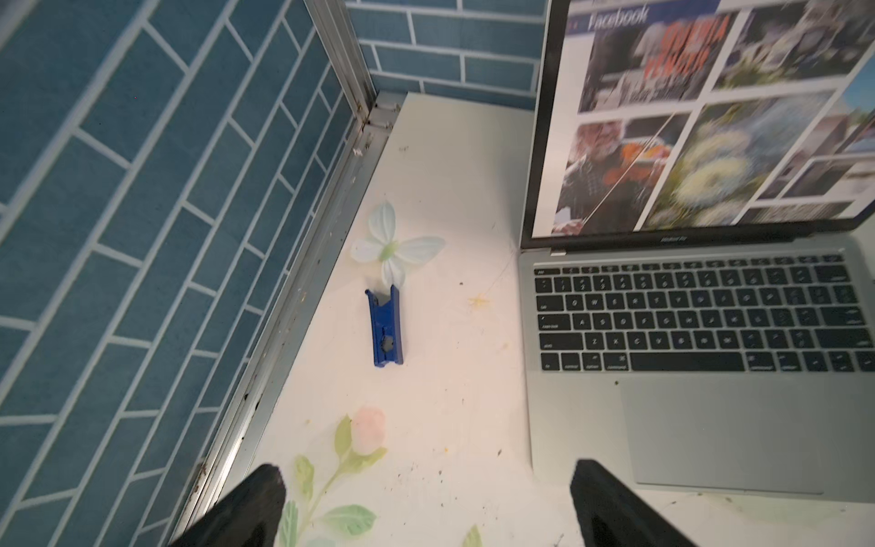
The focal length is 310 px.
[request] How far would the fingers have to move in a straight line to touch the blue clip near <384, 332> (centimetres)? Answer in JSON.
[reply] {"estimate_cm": 24.3}
